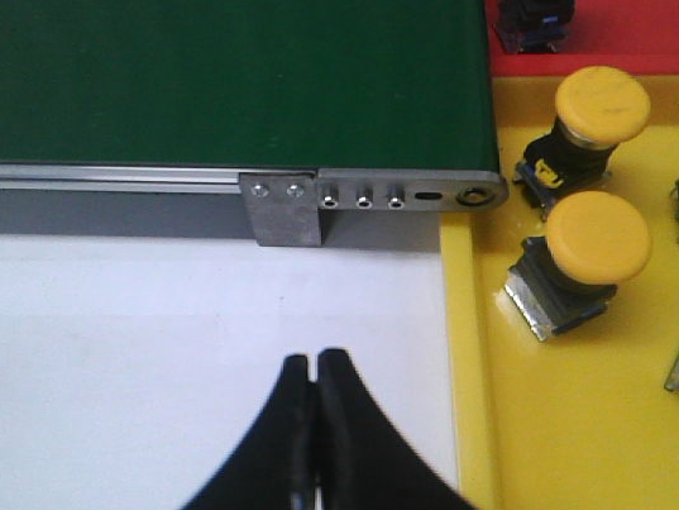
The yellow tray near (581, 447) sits 11.2 in from the camera.
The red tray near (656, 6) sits 15.2 in from the camera.
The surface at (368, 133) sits 10.7 in from the camera.
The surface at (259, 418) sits 3.5 in from the camera.
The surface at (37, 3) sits 11.9 in from the camera.
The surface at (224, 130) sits 10.7 in from the camera.
